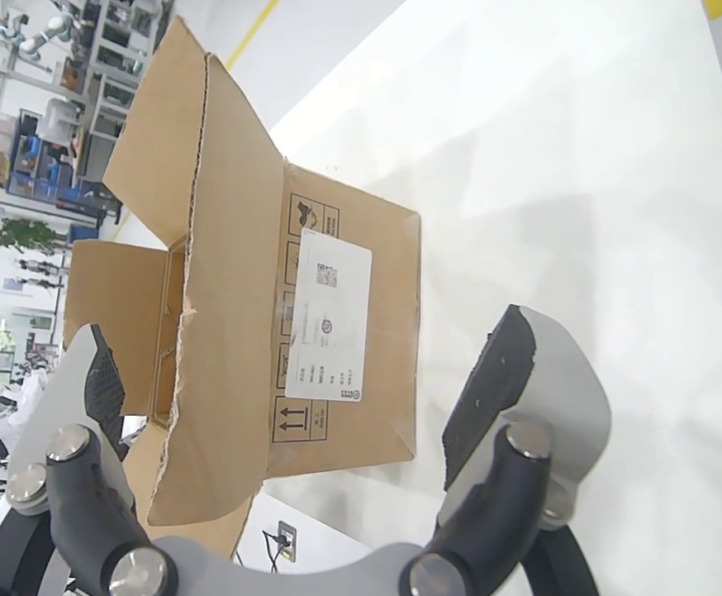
In this picture, how far from the camera is the point at [664, 97]? A rough figure will do. Answer: It's 27 centimeters away.
Tell me which of the point at [308, 336] and the point at [1, 152] is more distant from the lens. Answer: The point at [1, 152] is farther.
If I drew a straight line from the point at [623, 527] to the point at [308, 336], how long would it be? A rough figure will do. Answer: Around 23 centimeters, point to point.
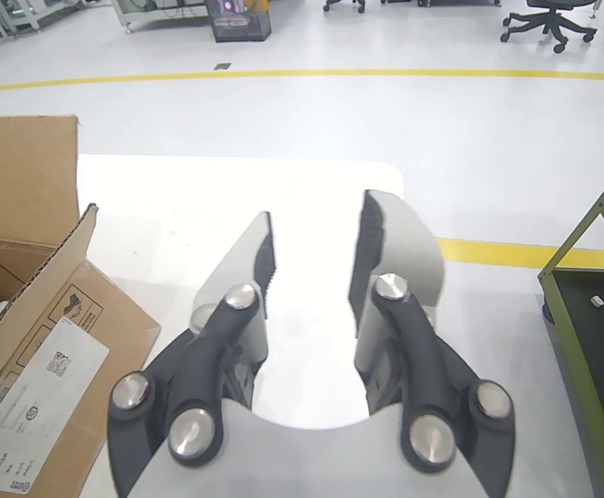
In this picture, how far from the camera is the point at [523, 112]? A rough figure will do. Answer: It's 135 centimeters away.
Tell me which of the point at [589, 22] and the point at [332, 346] is more distant from the lens. Answer: The point at [589, 22] is farther.
If I drew a straight line from the point at [509, 133] to the point at [589, 22], how long would it be? A rough figure will do. Answer: Around 150 centimeters, point to point.
